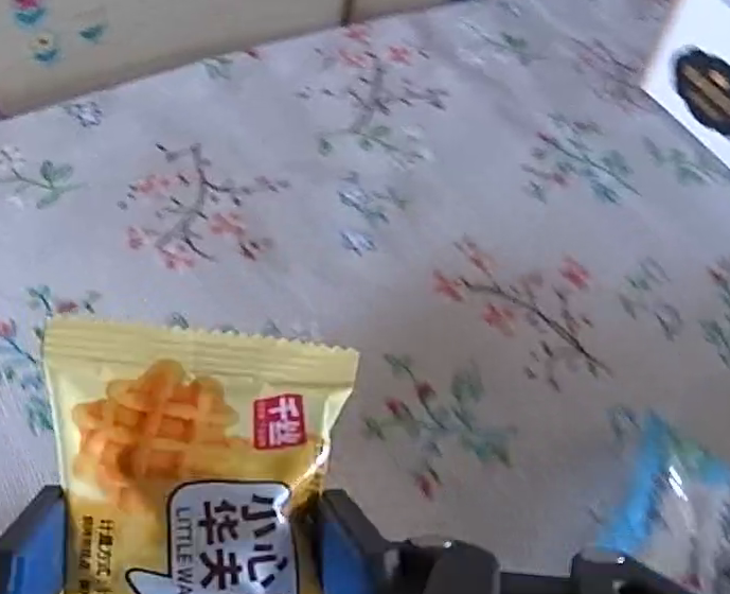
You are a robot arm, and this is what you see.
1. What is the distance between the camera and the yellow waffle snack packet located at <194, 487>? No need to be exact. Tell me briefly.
14cm.
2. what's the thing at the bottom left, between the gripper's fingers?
a yellow waffle snack packet
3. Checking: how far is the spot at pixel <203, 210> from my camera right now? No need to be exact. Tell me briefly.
It's 24cm away.
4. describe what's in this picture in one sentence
a yellow waffle snack packet sits between the gripper's fingers over a pale tablecloth printed with flowers, with a blue-edged clear wrapper at the lower right and part of a white object with a dark marking at the upper right.
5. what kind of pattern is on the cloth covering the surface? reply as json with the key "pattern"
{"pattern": "floral sprigs and branches"}
